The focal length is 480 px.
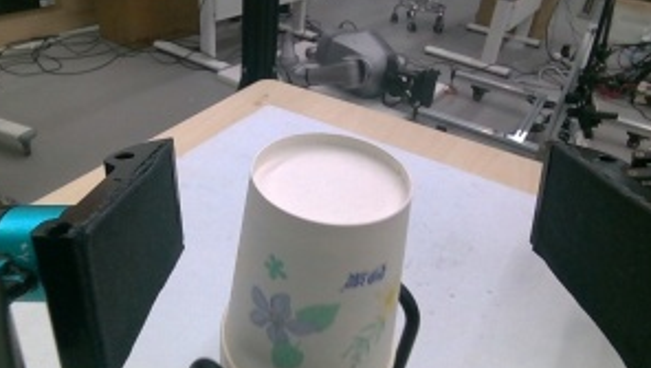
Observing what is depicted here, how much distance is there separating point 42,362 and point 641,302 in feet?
1.10

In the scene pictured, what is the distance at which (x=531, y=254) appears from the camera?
441 mm

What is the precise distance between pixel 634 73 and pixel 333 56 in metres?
1.77

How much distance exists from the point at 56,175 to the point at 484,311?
1468mm

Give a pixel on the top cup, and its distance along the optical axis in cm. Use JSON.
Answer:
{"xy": [326, 254], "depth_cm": 14.0}

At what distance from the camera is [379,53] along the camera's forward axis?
201.2 cm

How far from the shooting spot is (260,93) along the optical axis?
682mm

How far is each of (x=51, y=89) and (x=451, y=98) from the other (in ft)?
5.81

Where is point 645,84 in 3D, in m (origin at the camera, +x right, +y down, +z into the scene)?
(1.690, -0.525, 2.523)

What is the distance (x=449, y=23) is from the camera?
130.60 inches

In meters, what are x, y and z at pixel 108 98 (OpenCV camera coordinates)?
(-0.889, -0.352, 1.919)

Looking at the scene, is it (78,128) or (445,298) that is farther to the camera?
(78,128)

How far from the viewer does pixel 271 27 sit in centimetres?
139.6

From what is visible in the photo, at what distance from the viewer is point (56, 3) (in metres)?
2.37

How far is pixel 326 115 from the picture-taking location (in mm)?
643

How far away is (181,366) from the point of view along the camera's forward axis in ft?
1.02

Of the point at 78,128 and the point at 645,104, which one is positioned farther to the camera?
the point at 645,104

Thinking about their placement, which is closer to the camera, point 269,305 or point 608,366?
point 269,305
